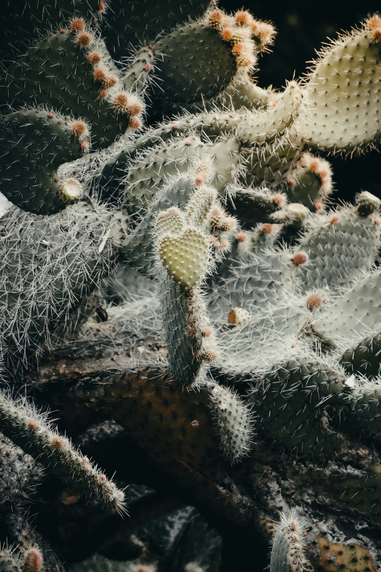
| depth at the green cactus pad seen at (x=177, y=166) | 97.5 centimeters |
